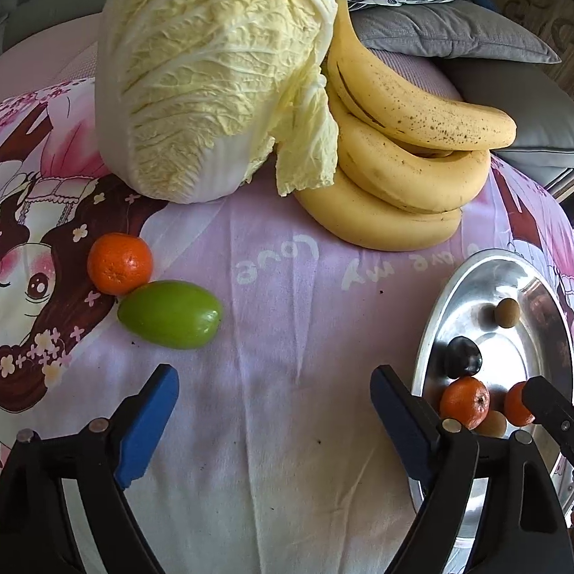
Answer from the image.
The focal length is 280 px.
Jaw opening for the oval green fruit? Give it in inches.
about 1.4 inches
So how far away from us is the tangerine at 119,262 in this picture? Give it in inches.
about 5.2 inches
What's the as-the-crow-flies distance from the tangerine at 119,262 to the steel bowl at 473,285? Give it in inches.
about 9.5 inches
